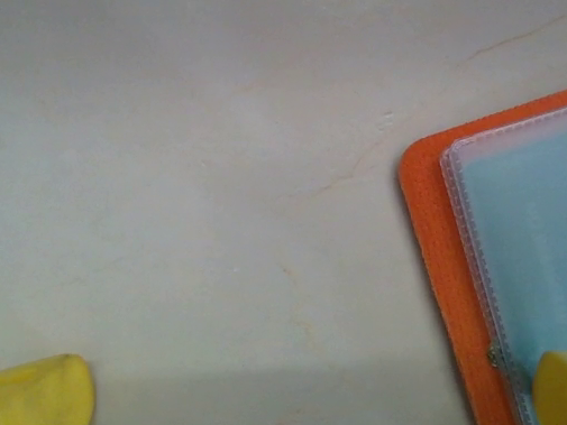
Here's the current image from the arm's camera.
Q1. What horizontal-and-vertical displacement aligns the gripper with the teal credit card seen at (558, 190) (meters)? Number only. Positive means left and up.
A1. -0.056, 0.033

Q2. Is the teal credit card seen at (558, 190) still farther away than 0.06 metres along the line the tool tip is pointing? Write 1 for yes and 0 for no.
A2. 0

